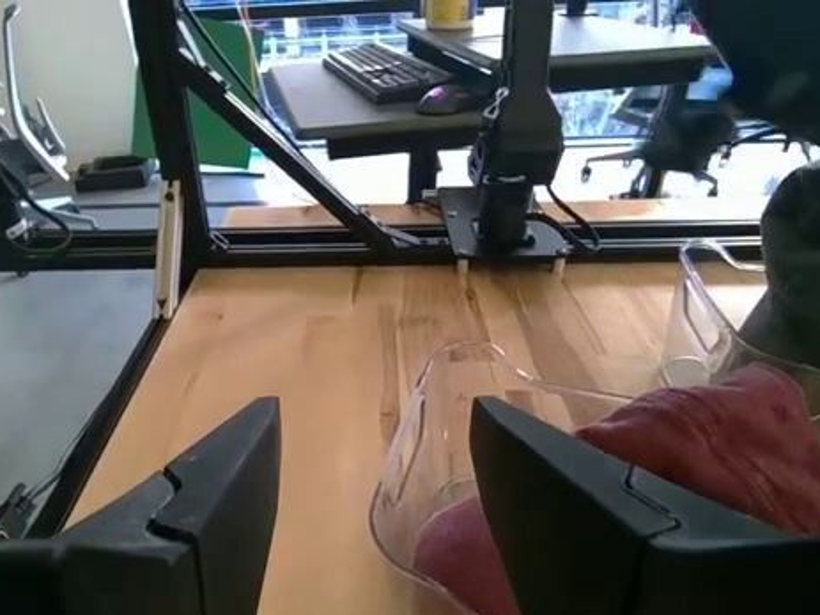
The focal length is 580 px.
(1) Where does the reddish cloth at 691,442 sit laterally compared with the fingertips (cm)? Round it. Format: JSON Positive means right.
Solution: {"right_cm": 15}
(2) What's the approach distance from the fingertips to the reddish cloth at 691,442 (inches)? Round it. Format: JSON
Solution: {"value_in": 5}
